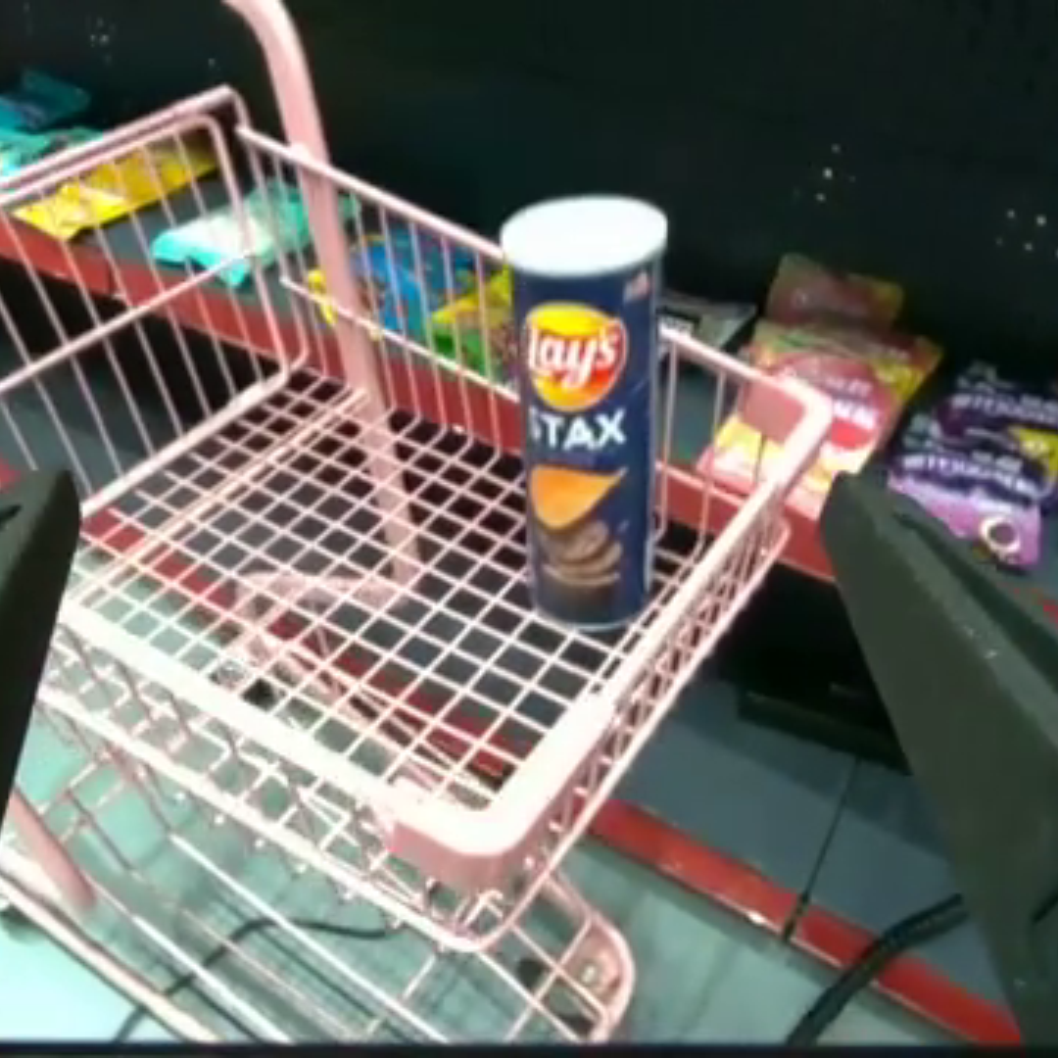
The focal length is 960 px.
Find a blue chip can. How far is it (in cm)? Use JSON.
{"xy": [583, 412], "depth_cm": 41.4}
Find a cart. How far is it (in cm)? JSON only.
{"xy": [468, 836], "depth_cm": 29.0}
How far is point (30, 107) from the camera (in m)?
1.21
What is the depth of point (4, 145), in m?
1.14
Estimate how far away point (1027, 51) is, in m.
0.70
